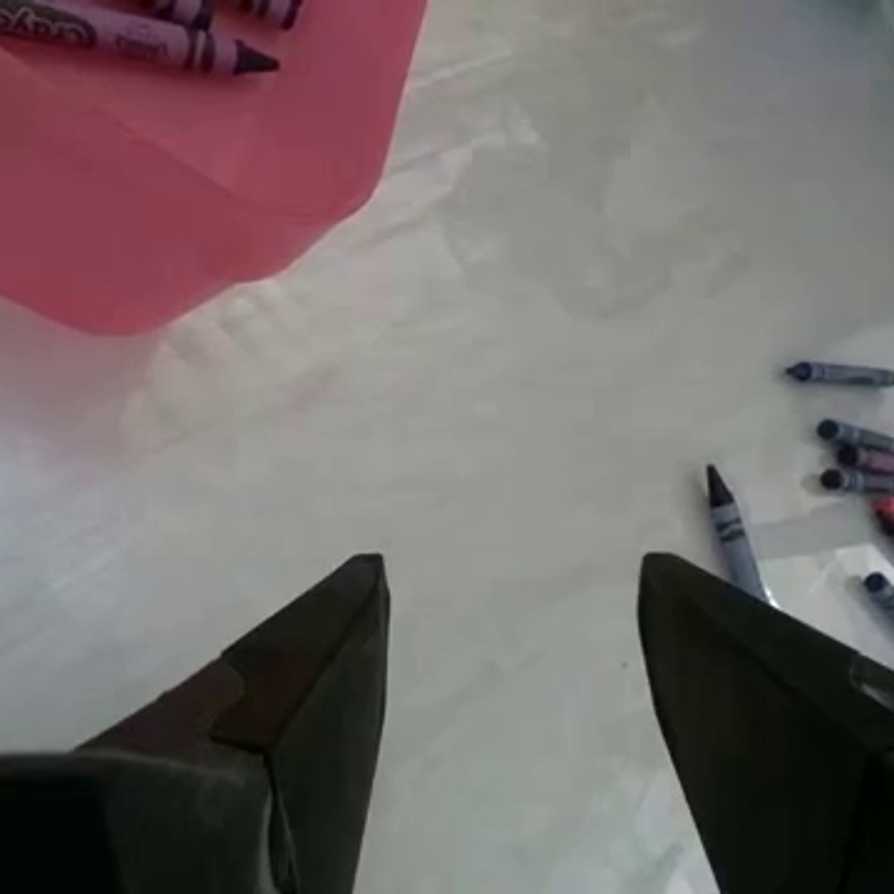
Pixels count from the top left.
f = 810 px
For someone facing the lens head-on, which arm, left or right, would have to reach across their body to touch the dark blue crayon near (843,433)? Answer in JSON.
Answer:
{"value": "right"}
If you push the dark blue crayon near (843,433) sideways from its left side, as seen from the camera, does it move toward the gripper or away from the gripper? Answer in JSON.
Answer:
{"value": "away from the gripper"}
